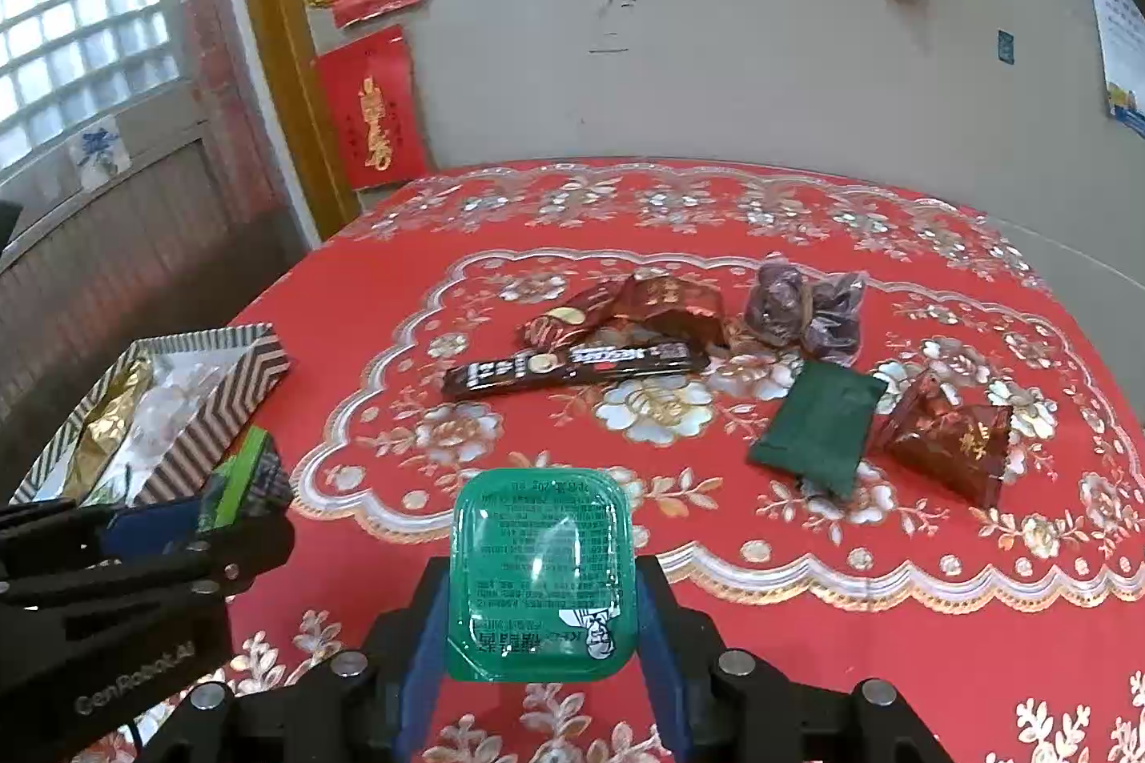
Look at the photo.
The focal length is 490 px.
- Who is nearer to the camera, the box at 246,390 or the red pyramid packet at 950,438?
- The red pyramid packet
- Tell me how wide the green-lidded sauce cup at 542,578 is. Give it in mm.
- 43 mm
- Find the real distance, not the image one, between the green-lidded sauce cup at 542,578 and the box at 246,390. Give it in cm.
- 27 cm
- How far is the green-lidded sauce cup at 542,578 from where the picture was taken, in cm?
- 11 cm
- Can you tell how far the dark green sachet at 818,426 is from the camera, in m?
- 0.21 m
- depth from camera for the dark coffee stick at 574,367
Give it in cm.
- 26 cm
